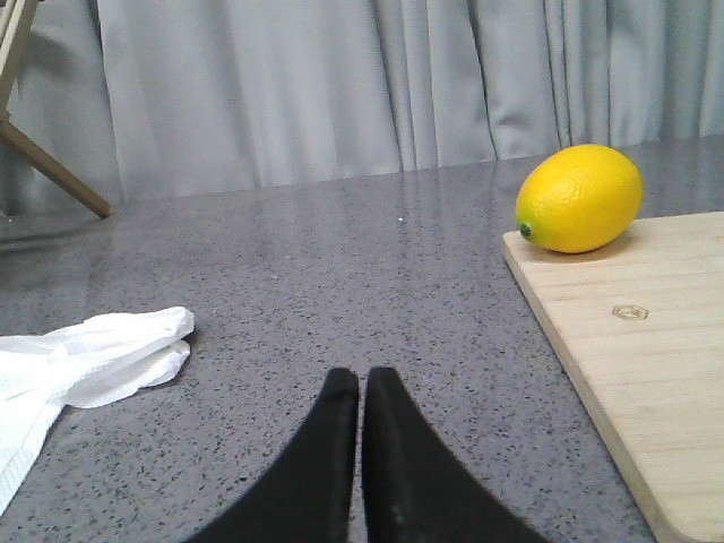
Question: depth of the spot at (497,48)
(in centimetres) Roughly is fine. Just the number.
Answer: 70

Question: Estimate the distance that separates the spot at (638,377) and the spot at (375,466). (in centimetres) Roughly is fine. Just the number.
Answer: 20

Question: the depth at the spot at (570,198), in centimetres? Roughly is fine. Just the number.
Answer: 34

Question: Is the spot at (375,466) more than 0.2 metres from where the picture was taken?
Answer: No.

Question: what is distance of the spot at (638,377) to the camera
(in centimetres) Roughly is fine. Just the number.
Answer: 25

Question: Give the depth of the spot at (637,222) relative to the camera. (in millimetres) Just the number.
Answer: 415

